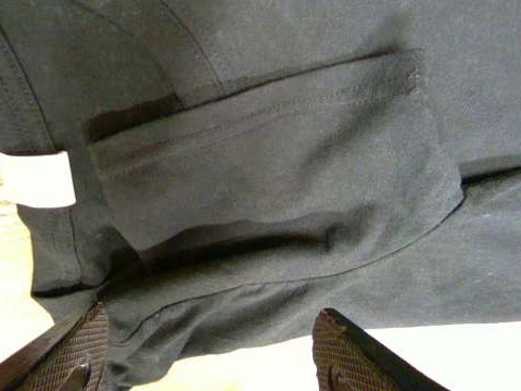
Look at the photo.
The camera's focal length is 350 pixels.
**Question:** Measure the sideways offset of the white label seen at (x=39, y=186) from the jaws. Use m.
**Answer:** left 0.089 meters

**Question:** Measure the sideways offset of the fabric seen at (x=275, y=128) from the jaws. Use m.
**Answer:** right 0.030 meters

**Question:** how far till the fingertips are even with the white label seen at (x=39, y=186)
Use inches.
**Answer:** around 3.7 inches

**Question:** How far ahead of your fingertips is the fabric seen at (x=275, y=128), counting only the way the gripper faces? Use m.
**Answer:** around 0.094 meters

